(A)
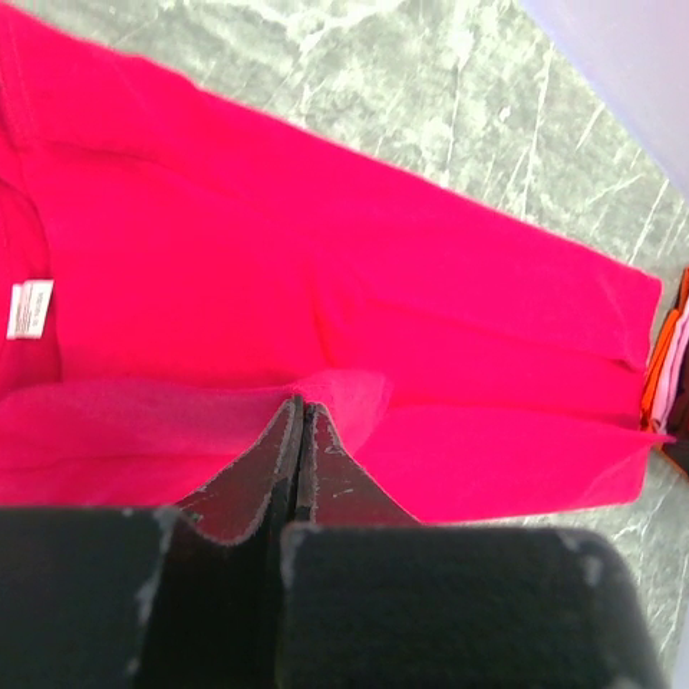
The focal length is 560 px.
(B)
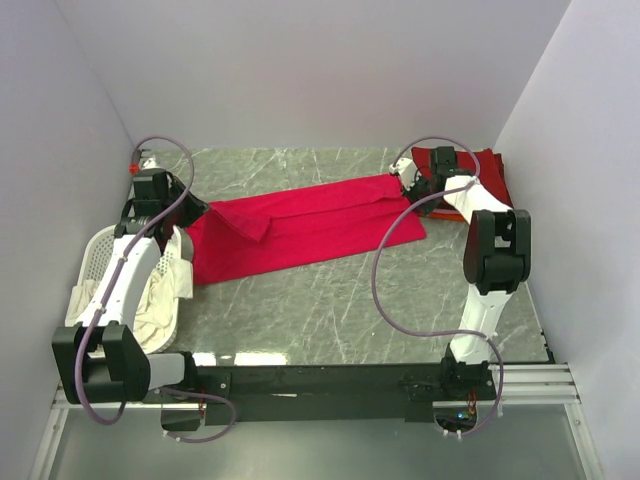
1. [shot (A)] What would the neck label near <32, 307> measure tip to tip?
Best guess, 2.8 cm.
